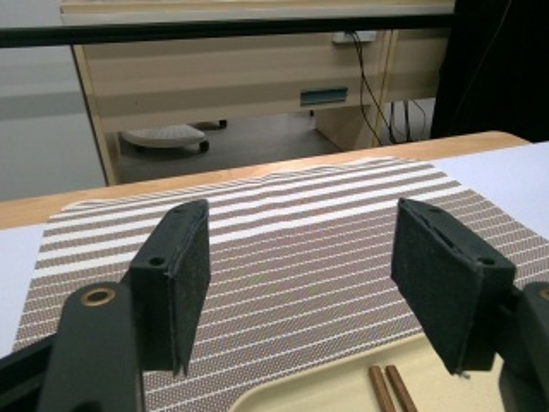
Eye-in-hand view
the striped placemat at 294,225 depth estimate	363 millimeters
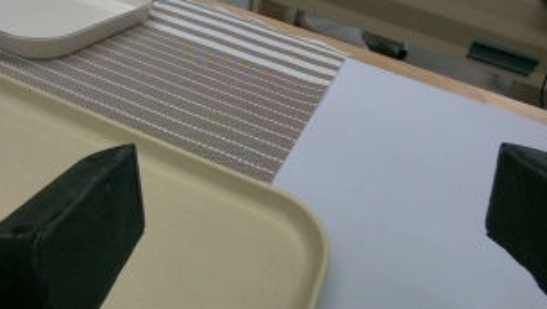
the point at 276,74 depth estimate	326 millimeters
